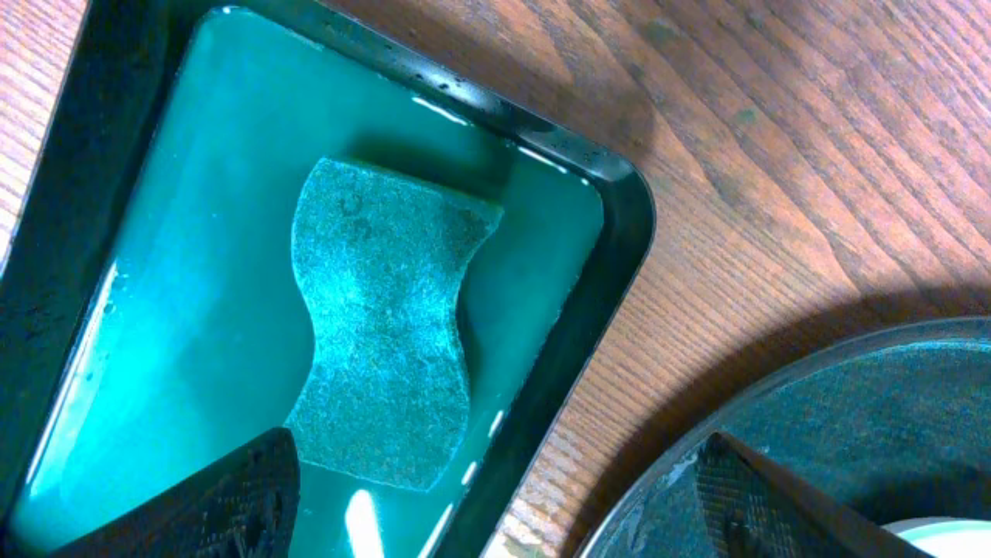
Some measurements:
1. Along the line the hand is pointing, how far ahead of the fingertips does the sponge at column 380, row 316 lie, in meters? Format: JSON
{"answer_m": 0.086}
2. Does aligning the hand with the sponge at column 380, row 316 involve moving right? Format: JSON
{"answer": false}
